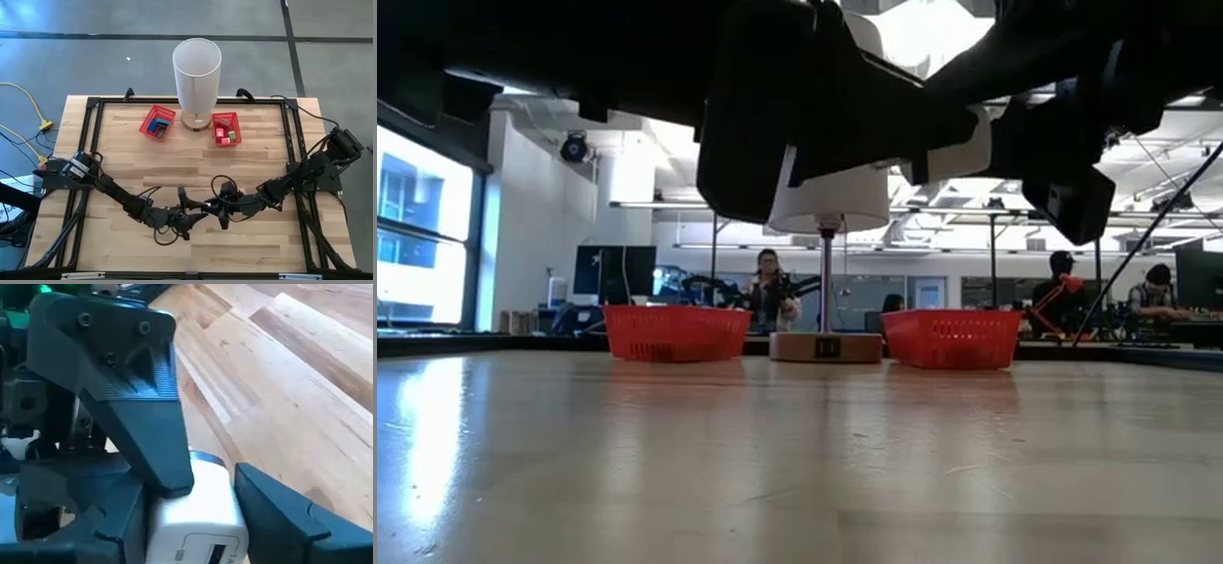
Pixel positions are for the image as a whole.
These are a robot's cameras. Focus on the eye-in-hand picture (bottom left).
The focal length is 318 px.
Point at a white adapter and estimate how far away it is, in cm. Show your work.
Pixel: (197, 524)
Endpoints: (150, 515), (245, 525)
Apparent size = √((245 − 150)² + (525 − 515)²) = 96 px
Physical size ≈ 2.6 cm
Depth = focal length × physical size ÷ apparent size = 318 × 2.6 ÷ 96 = 8.6 cm
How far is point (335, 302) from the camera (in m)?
0.288
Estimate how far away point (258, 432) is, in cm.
25.7
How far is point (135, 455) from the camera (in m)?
0.096
